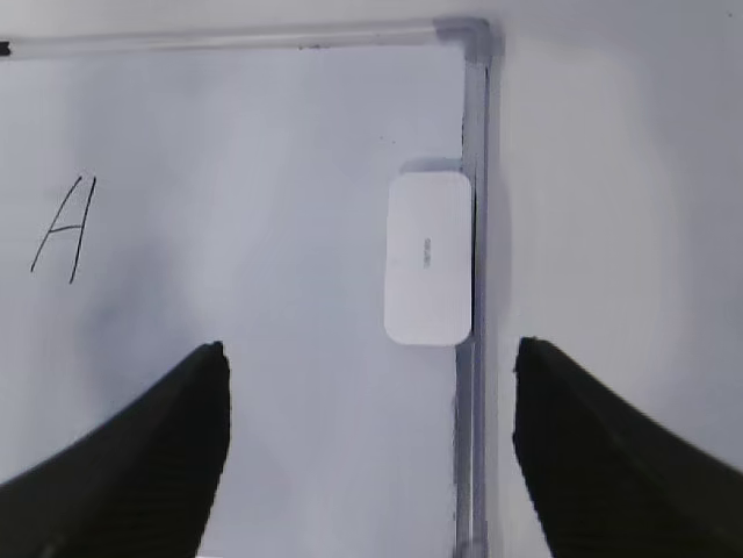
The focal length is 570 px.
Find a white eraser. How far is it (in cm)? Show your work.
Position in the image: (430, 212)
Edge pixels: (427, 344), (429, 172)
Span in pixels = √((429 - 427)² + (344 - 172)²) = 172 px
Real span ≈ 12.9 cm
Distance from the camera = focal length × real span / span in pixels = 570 × 12.9 / 172 = 42.8 cm
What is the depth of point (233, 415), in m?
0.441
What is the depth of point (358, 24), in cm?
50.3
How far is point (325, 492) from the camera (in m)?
0.416
